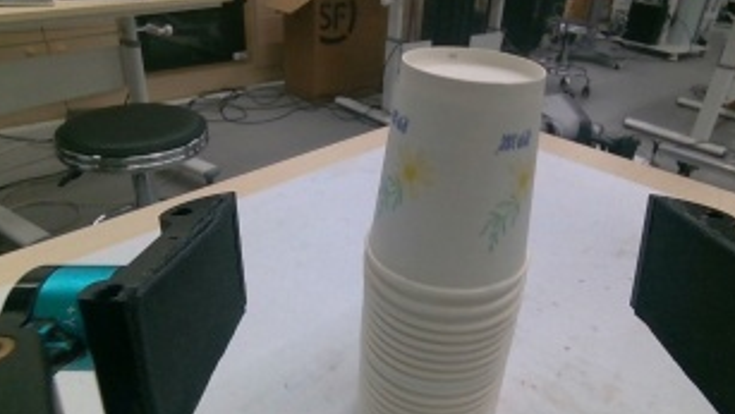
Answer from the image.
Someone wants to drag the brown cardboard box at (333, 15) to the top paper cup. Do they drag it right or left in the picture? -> right
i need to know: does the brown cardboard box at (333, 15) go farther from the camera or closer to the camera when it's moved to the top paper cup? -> closer
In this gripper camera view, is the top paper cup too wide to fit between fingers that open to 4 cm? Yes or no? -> Yes.
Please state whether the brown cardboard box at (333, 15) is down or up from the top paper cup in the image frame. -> up
